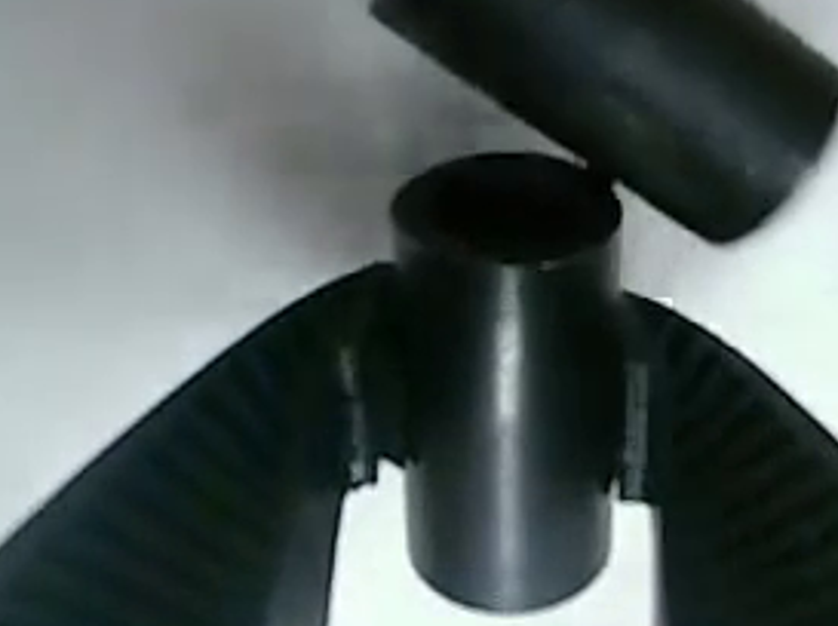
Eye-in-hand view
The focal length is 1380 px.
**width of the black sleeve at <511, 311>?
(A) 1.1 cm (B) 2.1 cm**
(B)

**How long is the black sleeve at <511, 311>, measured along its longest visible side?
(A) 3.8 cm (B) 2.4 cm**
(A)

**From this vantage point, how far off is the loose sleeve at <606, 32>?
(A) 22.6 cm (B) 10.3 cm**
(B)

